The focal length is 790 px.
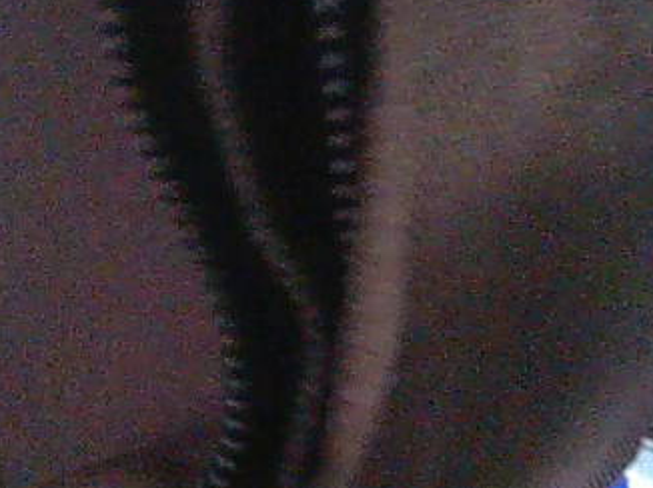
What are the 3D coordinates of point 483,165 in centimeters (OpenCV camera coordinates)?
(1.5, -0.8, 7.9)

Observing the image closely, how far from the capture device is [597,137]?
0.087 m

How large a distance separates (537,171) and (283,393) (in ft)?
0.113

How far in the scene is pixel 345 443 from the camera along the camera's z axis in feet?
0.255

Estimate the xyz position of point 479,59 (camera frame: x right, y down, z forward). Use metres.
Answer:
(0.014, -0.017, 0.077)

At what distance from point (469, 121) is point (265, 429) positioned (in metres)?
0.036

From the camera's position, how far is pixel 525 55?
8.0 centimetres

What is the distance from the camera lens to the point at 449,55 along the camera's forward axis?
7.6cm

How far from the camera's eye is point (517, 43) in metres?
0.079

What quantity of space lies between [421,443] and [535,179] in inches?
1.19

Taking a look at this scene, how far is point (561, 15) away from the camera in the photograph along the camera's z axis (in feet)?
0.266

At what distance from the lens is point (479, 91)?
7.8cm

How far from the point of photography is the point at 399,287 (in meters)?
0.076

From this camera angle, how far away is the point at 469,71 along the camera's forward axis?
0.252ft

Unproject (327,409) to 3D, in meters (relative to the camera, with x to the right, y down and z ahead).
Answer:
(0.000, 0.017, 0.078)
